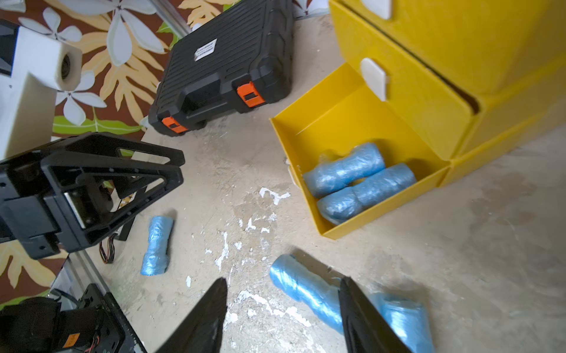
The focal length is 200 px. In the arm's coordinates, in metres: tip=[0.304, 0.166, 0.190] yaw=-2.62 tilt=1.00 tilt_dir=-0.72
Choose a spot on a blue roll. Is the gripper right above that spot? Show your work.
Blue roll: at (331, 177)
Where the gripper would land: (350, 284)
Gap right in the picture ≈ 0.000 m
Gap up in the picture ≈ 0.116 m
Picture right, in the arm's axes = (cos(yaw), sin(yaw)) = (cos(-2.62), sin(-2.62)) = (-0.867, -0.498)
Picture up, in the arm's axes = (-sin(yaw), cos(yaw)) = (0.498, -0.867)
Move = gap right × picture right + gap up × picture up = 0.000 × (-0.867, -0.498) + 0.116 × (0.498, -0.867) = (0.058, -0.101) m
New position = tip + move = (0.304, 0.166) + (0.058, -0.101) = (0.362, 0.065) m
Length of the move = √(0.058² + (-0.101)²) = 0.116 m
Lined up (within 0.02 m)? 0.116 ≥ 0.02, so no
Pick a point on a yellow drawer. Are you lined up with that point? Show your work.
Yellow drawer: at (484, 42)
Where the gripper would land: (350, 284)
Gap right in the picture ≈ 0.105 m
Gap up in the picture ≈ 0.096 m
Picture right, in the arm's axes = (cos(yaw), sin(yaw)) = (cos(-2.62), sin(-2.62)) = (-0.867, -0.498)
Picture up, in the arm's axes = (-sin(yaw), cos(yaw)) = (0.498, -0.867)
Move = gap right × picture right + gap up × picture up = 0.105 × (-0.867, -0.498) + 0.096 × (0.498, -0.867) = (-0.043, -0.136) m
New position = tip + move = (0.304, 0.166) + (-0.043, -0.136) = (0.261, 0.030) m
Length of the move = √((-0.043)² + (-0.136)²) = 0.143 m
Lined up (within 0.02 m)? 0.143 ≥ 0.02, so no
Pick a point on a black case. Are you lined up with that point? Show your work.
Black case: at (207, 86)
Where the gripper would land: (350, 284)
Gap right in the picture ≈ -0.233 m
Gap up in the picture ≈ 0.353 m
Picture right, in the arm's axes = (cos(yaw), sin(yaw)) = (cos(-2.62), sin(-2.62)) = (-0.867, -0.498)
Picture up, in the arm's axes = (-sin(yaw), cos(yaw)) = (0.498, -0.867)
Move = gap right × picture right + gap up × picture up = -0.233 × (-0.867, -0.498) + 0.353 × (0.498, -0.867) = (0.378, -0.190) m
New position = tip + move = (0.304, 0.166) + (0.378, -0.190) = (0.682, -0.024) m
Length of the move = √(0.378² + (-0.190)²) = 0.423 m
Lined up (within 0.02 m)? 0.423 ≥ 0.02, so no
